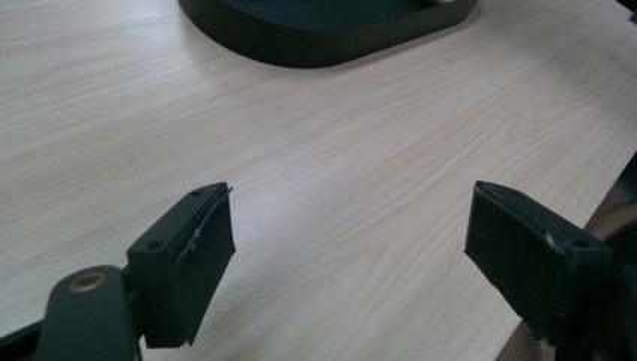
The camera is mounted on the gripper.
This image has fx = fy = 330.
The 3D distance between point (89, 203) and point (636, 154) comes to 38.7 cm.
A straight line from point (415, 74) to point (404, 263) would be 14.8 cm long.
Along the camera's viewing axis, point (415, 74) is 24.4 cm out.
